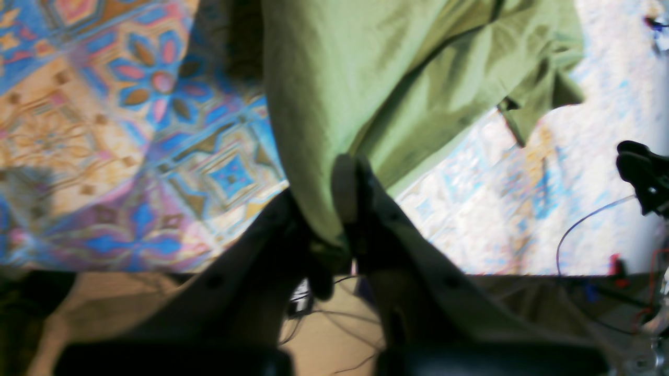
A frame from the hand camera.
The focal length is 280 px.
point x=10, y=178 → point x=656, y=81 length (millimeters) ... 1186
nearest pick (point x=56, y=24, point x=656, y=81) ... point x=56, y=24
point x=10, y=178 depth (millimeters) ... 178
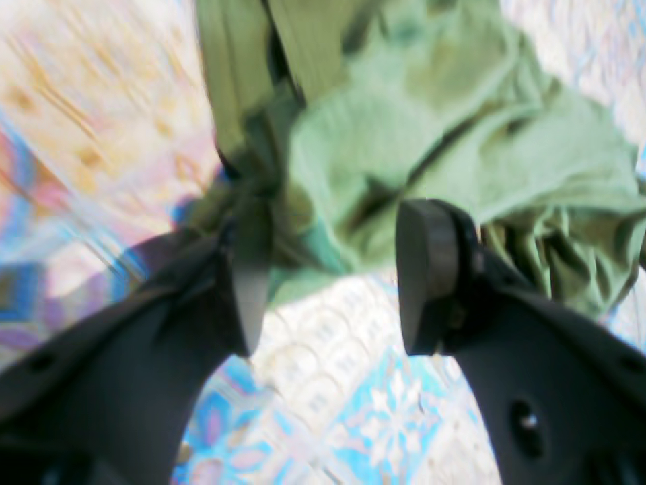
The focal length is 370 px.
point x=436, y=270 → point x=341, y=114 length (millimeters) ... 108
nearest pick (point x=502, y=93, point x=48, y=201) ... point x=48, y=201
point x=591, y=41 depth (millimeters) ... 429
